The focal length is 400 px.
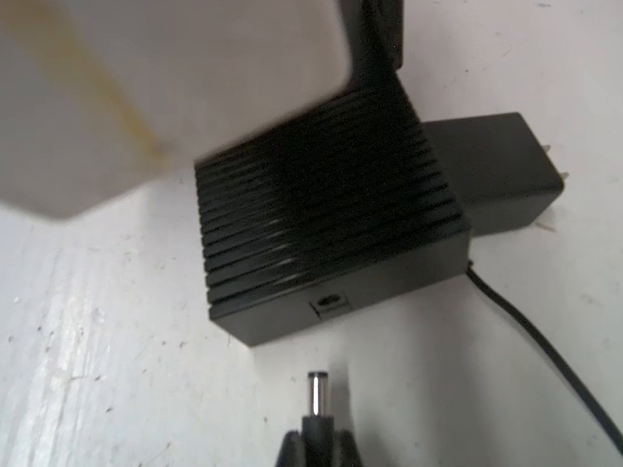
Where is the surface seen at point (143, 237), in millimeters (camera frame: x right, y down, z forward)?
(-55, 1, 133)

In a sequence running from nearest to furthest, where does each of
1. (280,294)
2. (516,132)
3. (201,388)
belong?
(280,294)
(201,388)
(516,132)

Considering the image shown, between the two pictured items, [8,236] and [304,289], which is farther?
[8,236]

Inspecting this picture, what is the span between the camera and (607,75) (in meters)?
0.209

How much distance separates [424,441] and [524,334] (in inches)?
1.92

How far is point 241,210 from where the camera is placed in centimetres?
10.5

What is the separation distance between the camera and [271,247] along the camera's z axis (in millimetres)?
98

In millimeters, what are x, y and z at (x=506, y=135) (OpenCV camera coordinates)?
(69, -32, 139)

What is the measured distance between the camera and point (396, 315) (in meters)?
0.130

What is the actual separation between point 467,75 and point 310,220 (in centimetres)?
14.2

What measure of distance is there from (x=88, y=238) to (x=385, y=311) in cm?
9.8

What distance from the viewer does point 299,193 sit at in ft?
0.336

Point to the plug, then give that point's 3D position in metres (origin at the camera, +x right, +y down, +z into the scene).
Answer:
(317, 404), at (0.002, 0.038, 0.096)

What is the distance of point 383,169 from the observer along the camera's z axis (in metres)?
0.100

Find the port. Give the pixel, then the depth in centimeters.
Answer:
(329, 302), 10.6 centimeters

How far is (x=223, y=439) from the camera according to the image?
10.9 centimetres

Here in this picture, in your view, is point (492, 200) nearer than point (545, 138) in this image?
Yes

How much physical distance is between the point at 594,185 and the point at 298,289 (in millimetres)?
149

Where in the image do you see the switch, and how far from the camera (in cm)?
[323, 201], 10.0 cm

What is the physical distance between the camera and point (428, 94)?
0.184m
